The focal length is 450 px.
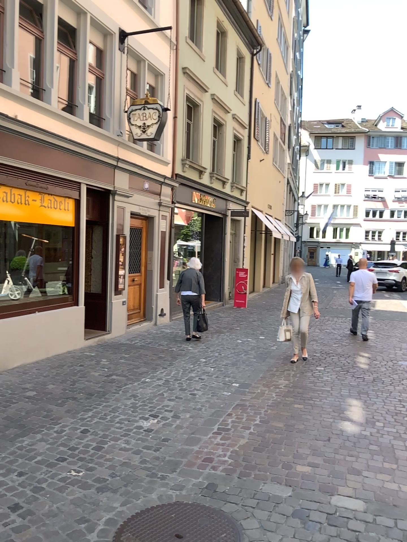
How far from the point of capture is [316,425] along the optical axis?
423cm

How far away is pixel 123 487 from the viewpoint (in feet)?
10.0

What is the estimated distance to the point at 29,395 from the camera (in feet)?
15.5

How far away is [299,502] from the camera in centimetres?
292

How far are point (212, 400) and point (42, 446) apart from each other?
1891mm

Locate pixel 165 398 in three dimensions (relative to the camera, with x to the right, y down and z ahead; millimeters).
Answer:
(-424, 1400, 4918)

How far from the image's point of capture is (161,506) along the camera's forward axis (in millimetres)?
2855

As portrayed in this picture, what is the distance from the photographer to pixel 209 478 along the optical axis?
321 centimetres

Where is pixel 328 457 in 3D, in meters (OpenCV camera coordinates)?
(0.98, 1.48, 3.56)

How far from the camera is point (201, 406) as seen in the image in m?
4.70

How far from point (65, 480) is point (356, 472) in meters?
2.08

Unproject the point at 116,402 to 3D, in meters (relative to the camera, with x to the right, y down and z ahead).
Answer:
(-0.91, 1.38, 4.70)

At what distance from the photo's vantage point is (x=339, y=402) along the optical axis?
4.91 m

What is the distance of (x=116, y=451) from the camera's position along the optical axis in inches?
141
